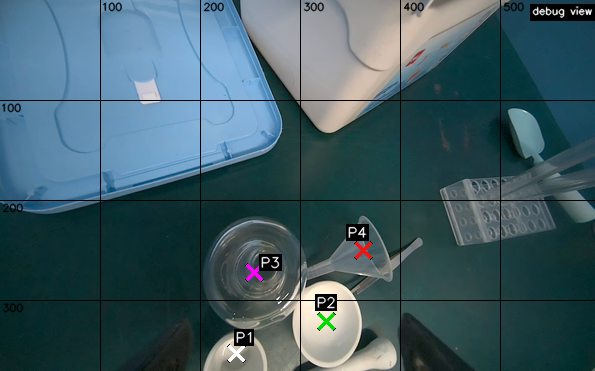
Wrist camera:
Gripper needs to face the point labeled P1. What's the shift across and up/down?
1.7 inches left, 3.5 inches down.
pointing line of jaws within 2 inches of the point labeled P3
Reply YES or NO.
YES.
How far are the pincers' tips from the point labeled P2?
4.5 inches.
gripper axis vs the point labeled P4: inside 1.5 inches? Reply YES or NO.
NO.
